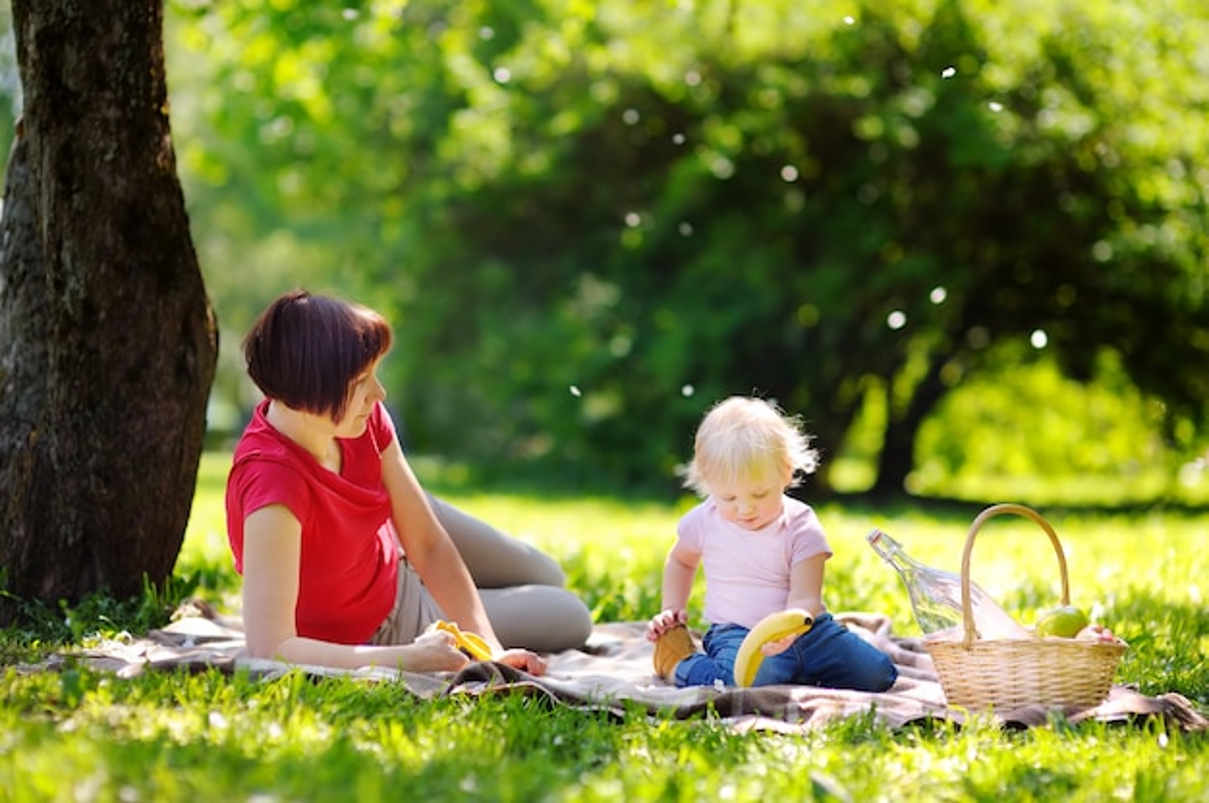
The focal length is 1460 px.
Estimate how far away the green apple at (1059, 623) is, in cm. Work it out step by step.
Endpoints: (1036, 622), (1089, 622)
Real span ≈ 14.0 cm
Apparent span = 1089 − 1036 = 53 px
Depth = focal length × real span / apparent span = 1460 × 14.0 / 53 = 385.7 cm
